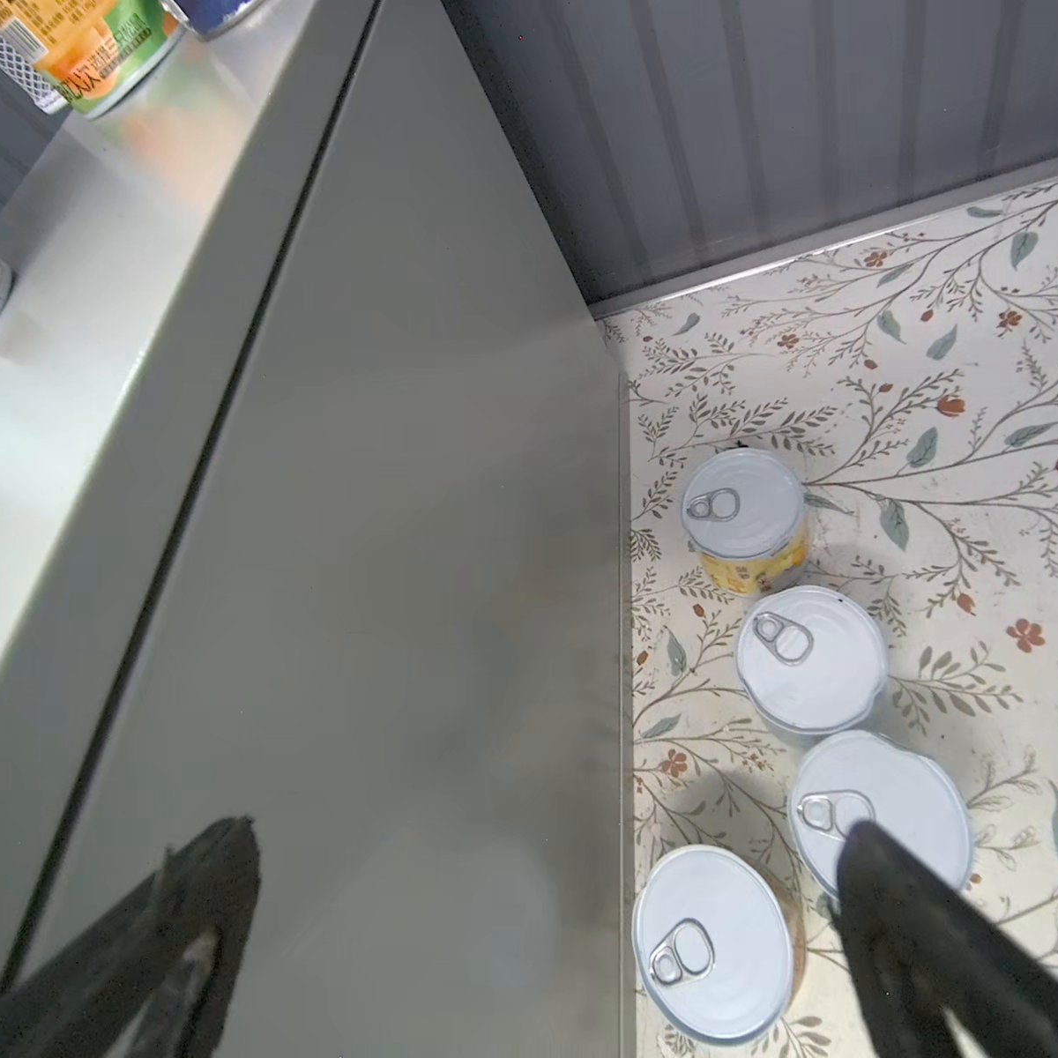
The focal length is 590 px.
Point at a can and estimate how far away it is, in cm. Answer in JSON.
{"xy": [744, 497], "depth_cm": 37.4}
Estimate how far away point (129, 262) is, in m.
0.17
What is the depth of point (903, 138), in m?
0.47
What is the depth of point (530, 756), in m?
0.27
